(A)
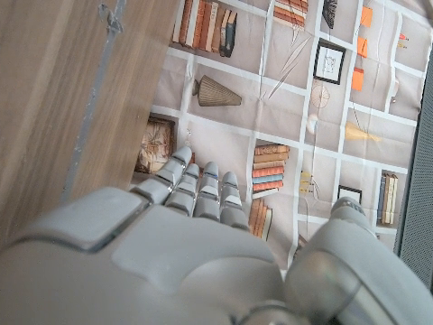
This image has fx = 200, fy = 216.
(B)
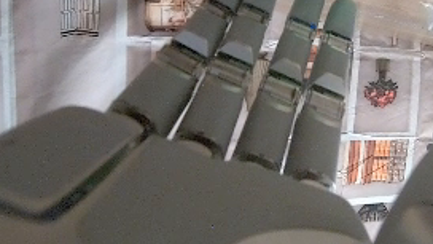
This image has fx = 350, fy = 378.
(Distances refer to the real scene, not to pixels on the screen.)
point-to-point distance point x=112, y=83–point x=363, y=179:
61.5 cm
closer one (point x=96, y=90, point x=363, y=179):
Point x=96, y=90
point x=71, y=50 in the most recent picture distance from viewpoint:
71.5 cm
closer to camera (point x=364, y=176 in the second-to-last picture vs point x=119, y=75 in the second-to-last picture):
Point x=119, y=75 in the second-to-last picture
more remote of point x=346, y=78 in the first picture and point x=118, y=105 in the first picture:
Point x=346, y=78 in the first picture
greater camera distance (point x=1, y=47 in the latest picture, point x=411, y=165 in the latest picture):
Point x=411, y=165 in the latest picture
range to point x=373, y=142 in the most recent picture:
84.6 cm
